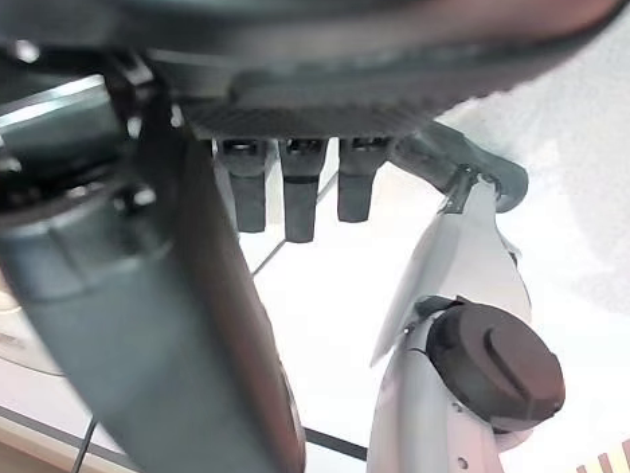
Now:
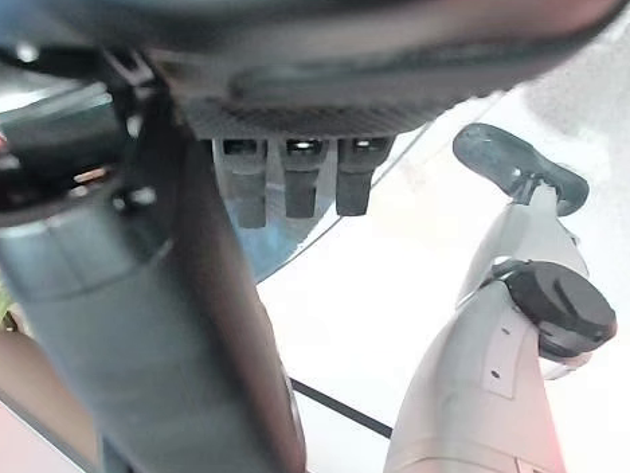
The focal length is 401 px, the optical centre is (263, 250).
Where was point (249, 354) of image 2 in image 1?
on the gripper
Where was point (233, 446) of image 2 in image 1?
on the gripper
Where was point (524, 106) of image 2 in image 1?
hidden
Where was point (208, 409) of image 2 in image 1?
on the gripper
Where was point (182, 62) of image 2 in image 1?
on the gripper
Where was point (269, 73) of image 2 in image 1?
on the gripper
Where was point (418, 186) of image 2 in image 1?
hidden
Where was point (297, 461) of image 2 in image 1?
on the gripper
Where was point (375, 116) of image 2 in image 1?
on the gripper
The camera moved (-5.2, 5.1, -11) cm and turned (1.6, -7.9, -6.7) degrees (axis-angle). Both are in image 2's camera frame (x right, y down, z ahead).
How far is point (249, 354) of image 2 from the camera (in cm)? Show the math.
Same point in image 1: it moves with the camera, so can't triangulate
Depth by eye ≈ 6.4 cm
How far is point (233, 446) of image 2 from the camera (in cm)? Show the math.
Same point in image 1: it moves with the camera, so can't triangulate
Depth by eye ≈ 6.7 cm
